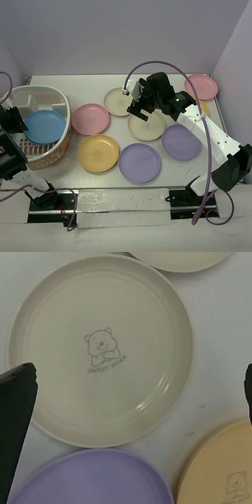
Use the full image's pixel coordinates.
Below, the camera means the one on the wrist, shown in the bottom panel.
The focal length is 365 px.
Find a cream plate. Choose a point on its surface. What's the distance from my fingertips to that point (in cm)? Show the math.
Where the fingertips would meet: at (139, 371), depth: about 14.9 cm
Cream plate: at (100, 348), depth: about 38.8 cm
Ahead = object depth - fingertip depth = 38.8 - 14.9 = 23.9 cm
Right of the fingertips: about -5.0 cm
Down from the fingertips: about 0.5 cm
Straight-line distance = sqrt(ahead^2 + right^2 + down^2) = sqrt(23.9^2 + (-5.0)^2 + 0.5^2) = 24.4 cm
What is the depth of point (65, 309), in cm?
37.0
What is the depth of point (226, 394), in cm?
45.9
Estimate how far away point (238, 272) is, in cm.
45.3
